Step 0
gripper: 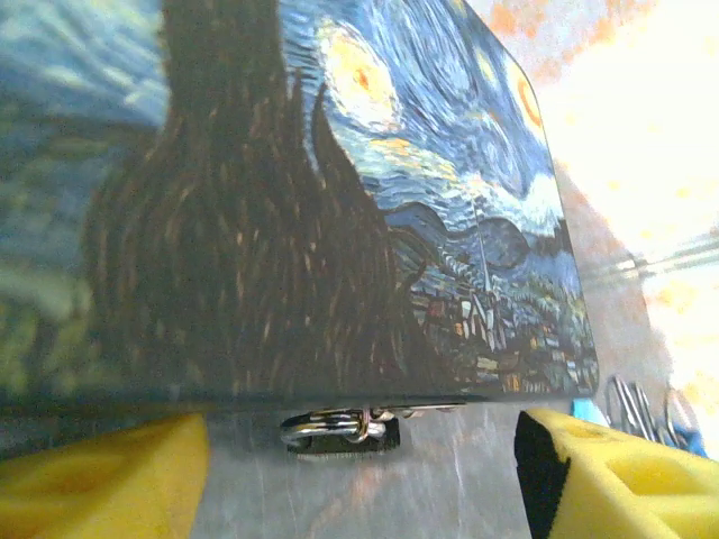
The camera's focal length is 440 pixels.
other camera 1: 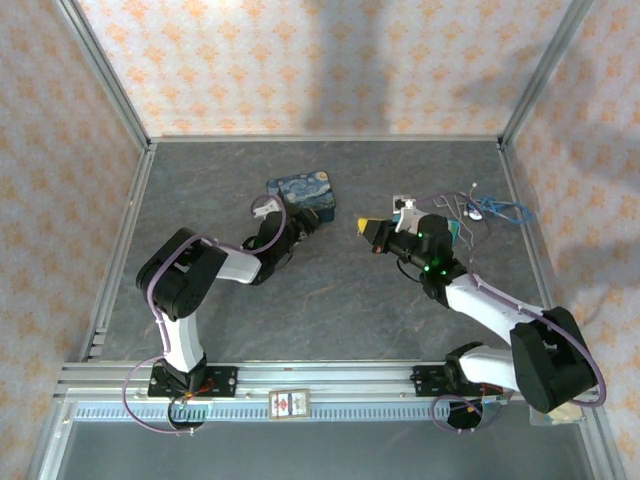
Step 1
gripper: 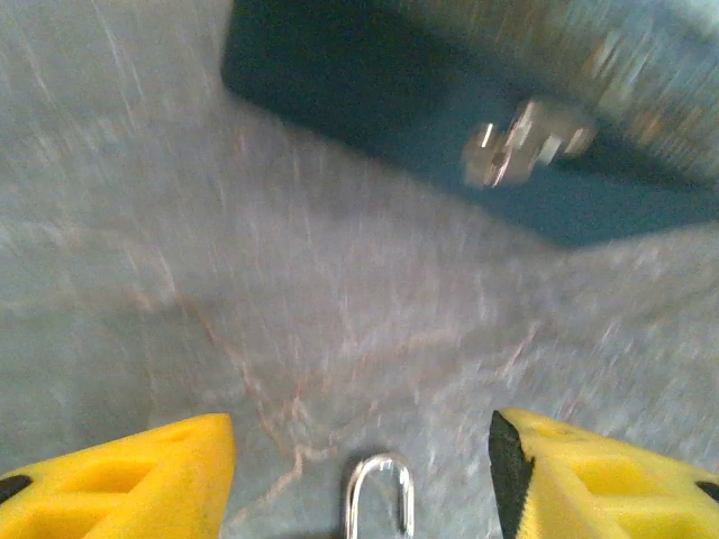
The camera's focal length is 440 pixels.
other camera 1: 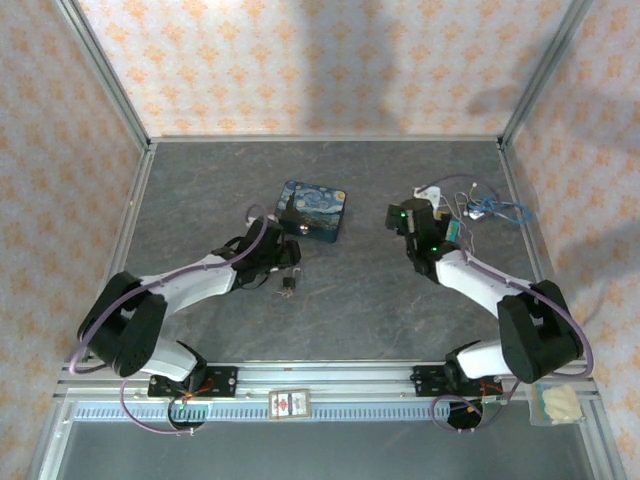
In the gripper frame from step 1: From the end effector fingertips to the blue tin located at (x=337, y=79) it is 9.1 cm.
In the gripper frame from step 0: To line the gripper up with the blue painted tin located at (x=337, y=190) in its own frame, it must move 5.3 cm up.
